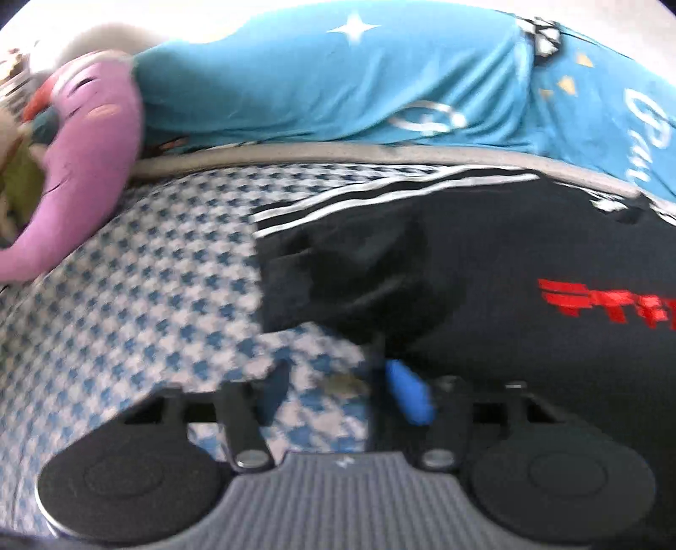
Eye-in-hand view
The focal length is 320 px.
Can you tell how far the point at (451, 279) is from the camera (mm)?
The camera sees the point at (451, 279) at a depth of 189 mm.
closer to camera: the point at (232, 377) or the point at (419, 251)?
Of the two, the point at (232, 377) and the point at (419, 251), the one nearest the camera is the point at (232, 377).
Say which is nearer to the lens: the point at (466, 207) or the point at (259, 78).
The point at (466, 207) and the point at (259, 78) differ in depth, and the closer of them is the point at (466, 207).
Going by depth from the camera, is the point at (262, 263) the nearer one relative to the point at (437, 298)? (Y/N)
N.
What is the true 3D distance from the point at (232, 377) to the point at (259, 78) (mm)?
Straight-line distance, the point at (232, 377) to the point at (259, 78): 314 mm.
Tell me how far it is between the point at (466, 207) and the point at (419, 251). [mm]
A straight line from the point at (466, 207) to the point at (419, 251) would be 62 mm long.
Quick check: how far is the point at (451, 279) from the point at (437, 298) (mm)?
The Euclidean distance from the point at (451, 279) to the point at (437, 298) measures 18 mm.
